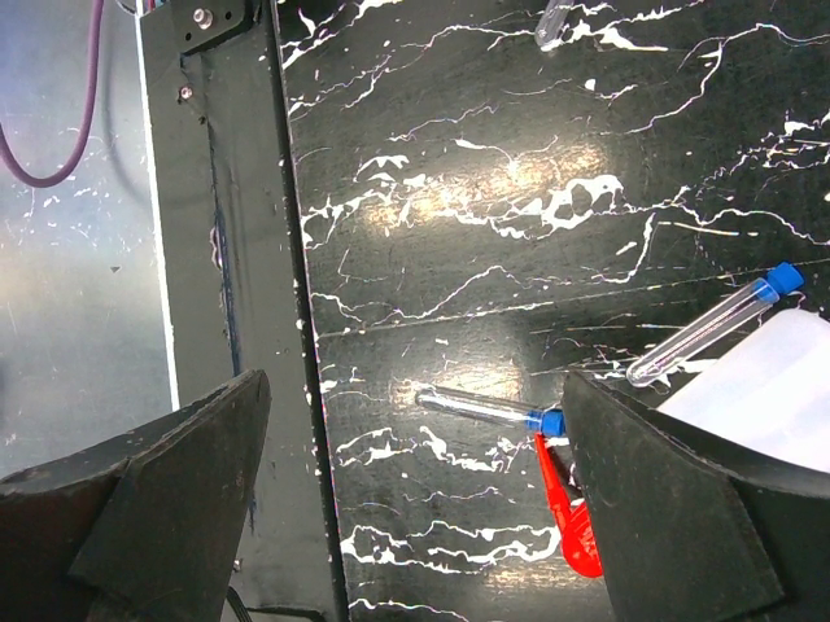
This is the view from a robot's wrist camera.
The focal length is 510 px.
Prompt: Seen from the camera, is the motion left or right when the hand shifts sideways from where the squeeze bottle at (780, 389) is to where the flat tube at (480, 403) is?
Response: left

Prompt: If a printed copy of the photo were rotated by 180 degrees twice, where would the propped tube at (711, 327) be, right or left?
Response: right

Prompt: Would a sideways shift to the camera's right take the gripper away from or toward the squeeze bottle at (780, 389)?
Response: toward

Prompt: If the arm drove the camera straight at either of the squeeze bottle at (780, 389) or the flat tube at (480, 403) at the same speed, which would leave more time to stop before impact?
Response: the flat tube

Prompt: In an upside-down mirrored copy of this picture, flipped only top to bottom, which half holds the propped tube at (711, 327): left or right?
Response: right

